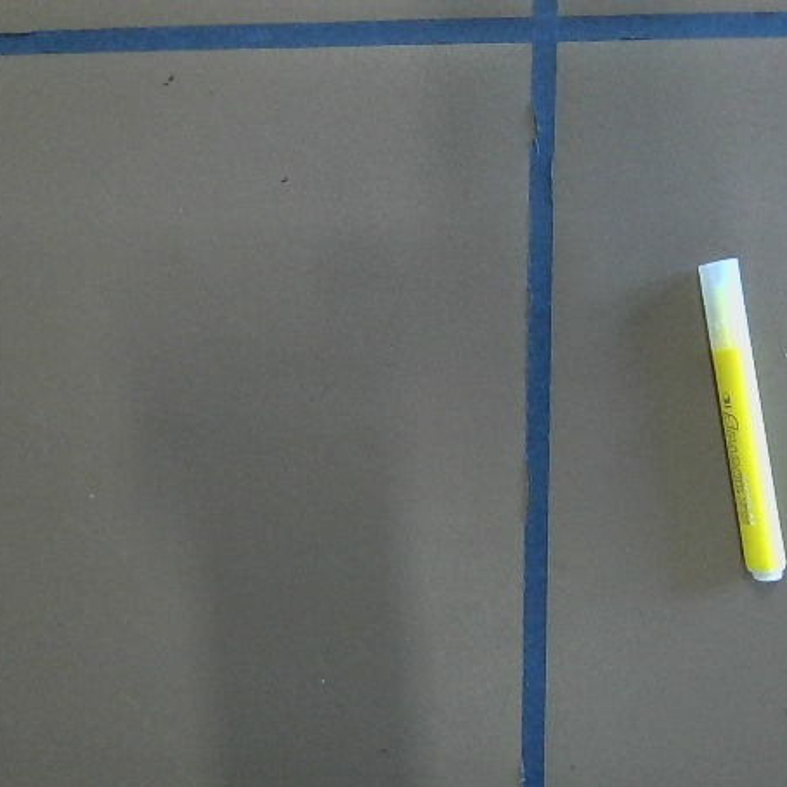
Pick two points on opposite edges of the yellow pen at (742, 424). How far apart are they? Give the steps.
Actual span ≈ 13.3 cm
Opposite edges: (717, 263), (768, 581)
Span in pixels = sqrt((768 - 717)^2 + (581 - 263)^2) = 322 px
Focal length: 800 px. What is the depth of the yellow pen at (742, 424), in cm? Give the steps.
Distance from the camera = focal length * actual span / span in pixels = 800 * 13.3 / 322 = 33.0 cm
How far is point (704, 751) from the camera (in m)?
0.346
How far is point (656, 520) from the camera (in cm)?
34.1
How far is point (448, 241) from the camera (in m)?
0.339
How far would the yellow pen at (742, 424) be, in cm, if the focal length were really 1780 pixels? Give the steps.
Distance from the camera = focal length * actual span / span in pixels = 1780 * 13.3 / 322 = 73.5 cm
